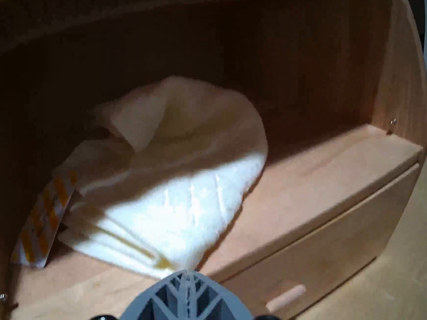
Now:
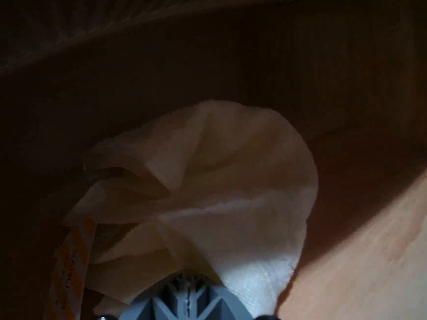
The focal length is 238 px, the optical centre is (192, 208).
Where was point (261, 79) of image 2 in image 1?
[234, 67]
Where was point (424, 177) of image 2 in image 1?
[343, 137]
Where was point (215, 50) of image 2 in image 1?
[198, 40]
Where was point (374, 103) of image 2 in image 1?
[315, 86]
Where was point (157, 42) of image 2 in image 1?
[149, 29]
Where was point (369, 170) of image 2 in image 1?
[300, 132]
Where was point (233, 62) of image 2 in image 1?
[212, 51]
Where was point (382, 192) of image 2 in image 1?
[304, 144]
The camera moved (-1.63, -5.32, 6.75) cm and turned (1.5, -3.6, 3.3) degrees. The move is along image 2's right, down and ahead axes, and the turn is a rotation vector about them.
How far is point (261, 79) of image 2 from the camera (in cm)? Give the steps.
Match in image 1: (234, 67)
Lens distortion: too large to triangulate
Depth ≈ 33.8 cm
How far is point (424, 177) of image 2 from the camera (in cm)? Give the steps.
Match in image 1: (343, 137)
Lens distortion: too large to triangulate
Depth ≈ 15.8 cm
